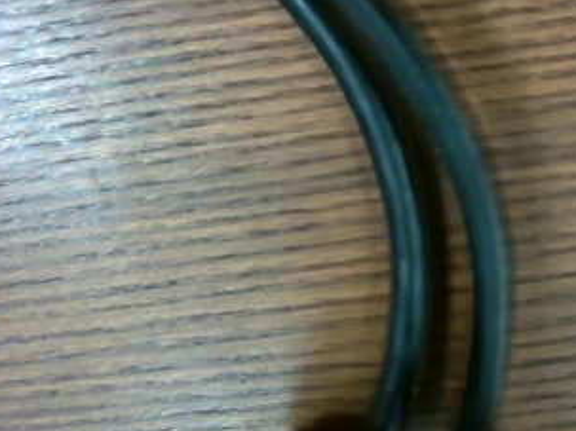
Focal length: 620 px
How far is the point at (202,135) from where the picture was taken? Reply in plain English.
The point at (202,135) sits 0.085 m from the camera.

Camera distance of the point at (502,131)? Reply in plain English.
The point at (502,131) is at a depth of 0.076 m.

How far is the point at (346,354) from me, looking through this camera? Reply in plain English.
The point at (346,354) appears at a camera distance of 0.090 m.

Find the depth of the point at (120,8). Reply in plain English.
The distance between the camera and the point at (120,8) comes out to 0.083 m.

